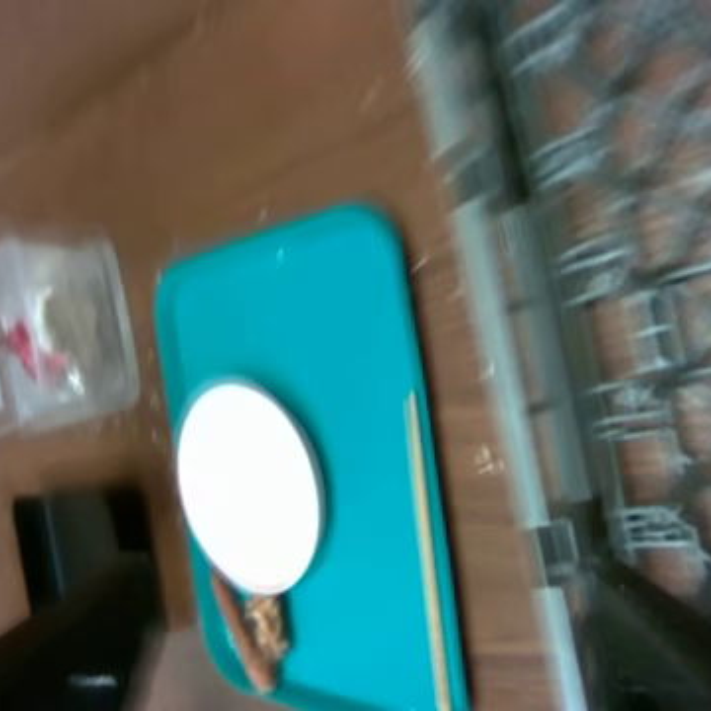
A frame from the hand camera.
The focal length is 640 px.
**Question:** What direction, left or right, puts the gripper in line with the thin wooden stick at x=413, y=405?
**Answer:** For the thin wooden stick at x=413, y=405, it's right.

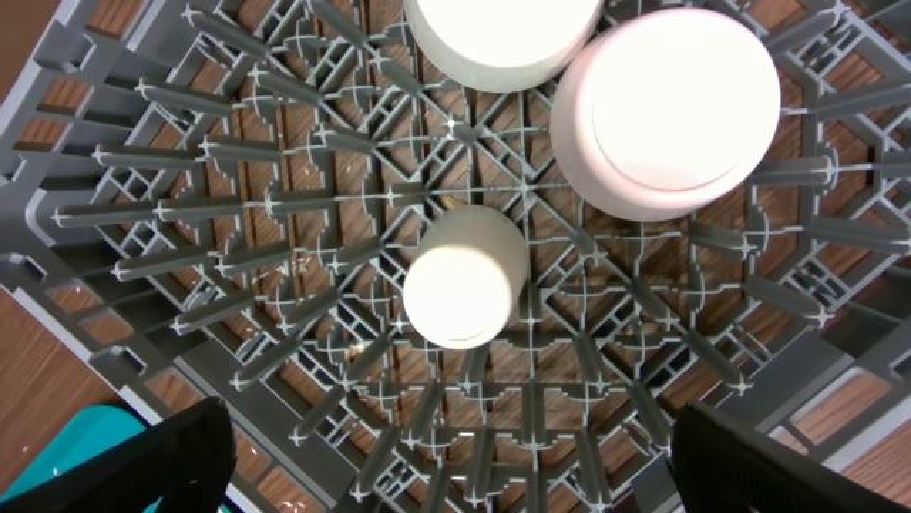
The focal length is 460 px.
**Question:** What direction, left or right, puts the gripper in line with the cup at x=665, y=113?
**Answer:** For the cup at x=665, y=113, it's right.

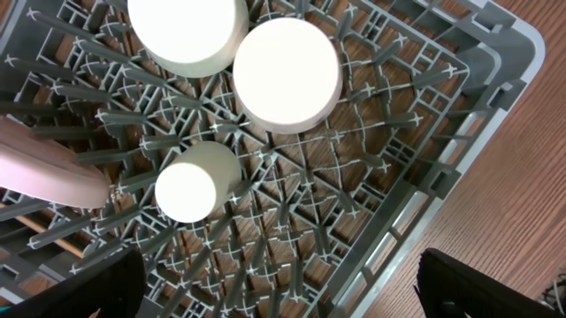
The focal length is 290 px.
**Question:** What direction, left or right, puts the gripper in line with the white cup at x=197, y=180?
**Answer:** For the white cup at x=197, y=180, it's left.

